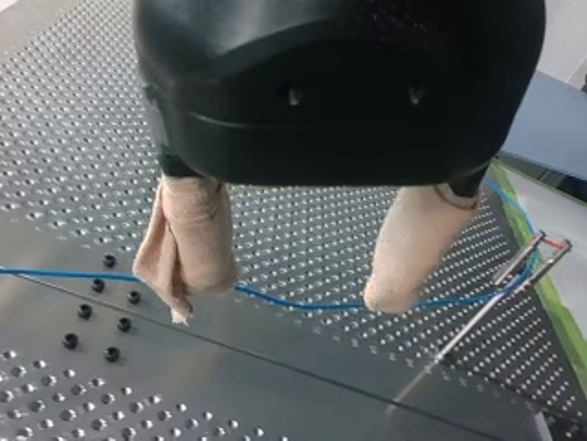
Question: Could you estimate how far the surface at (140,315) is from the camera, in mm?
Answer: approximately 437 millimetres

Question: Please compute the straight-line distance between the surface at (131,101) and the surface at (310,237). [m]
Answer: approximately 0.280 metres

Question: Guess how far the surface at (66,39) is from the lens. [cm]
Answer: approximately 73.4 centimetres

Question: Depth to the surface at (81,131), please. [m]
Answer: approximately 0.593 metres

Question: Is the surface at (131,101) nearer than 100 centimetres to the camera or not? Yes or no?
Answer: yes

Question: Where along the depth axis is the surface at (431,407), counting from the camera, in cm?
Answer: approximately 50.6 centimetres

